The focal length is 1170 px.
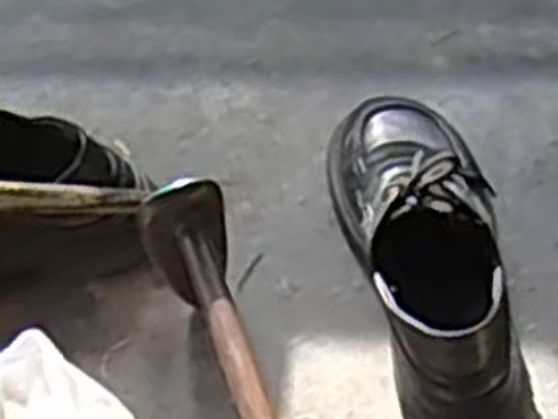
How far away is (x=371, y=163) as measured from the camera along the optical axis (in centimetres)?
77.9

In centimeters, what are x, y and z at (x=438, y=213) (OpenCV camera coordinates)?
(9.7, 0.2, 70.9)

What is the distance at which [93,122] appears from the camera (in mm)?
890

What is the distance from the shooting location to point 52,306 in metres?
0.824

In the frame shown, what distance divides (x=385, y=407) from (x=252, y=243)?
15.2 centimetres

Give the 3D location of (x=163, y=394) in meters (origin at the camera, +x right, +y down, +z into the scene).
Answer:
(-0.076, 0.121, 0.782)

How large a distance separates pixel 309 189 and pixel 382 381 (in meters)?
0.153

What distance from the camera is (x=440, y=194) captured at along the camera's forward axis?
2.329 feet

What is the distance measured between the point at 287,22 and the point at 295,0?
22 millimetres

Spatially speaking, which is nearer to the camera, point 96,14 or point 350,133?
point 350,133

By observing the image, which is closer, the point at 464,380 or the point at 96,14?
the point at 464,380

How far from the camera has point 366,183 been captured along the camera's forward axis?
76.6cm

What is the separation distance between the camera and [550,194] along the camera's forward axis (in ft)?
2.698

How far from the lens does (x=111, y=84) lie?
910mm

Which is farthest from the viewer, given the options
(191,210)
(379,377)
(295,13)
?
(295,13)

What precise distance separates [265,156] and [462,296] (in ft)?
0.718

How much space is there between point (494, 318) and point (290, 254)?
16.8 centimetres

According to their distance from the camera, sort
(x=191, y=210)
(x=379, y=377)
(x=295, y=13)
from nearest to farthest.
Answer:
(x=191, y=210) < (x=379, y=377) < (x=295, y=13)

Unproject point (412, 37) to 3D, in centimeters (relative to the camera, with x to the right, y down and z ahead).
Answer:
(10.2, -13.3, 89.5)

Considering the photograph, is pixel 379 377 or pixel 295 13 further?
pixel 295 13

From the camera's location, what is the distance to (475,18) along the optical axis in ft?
2.945

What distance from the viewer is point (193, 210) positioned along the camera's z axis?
69.7cm

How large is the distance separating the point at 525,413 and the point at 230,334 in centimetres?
20.4
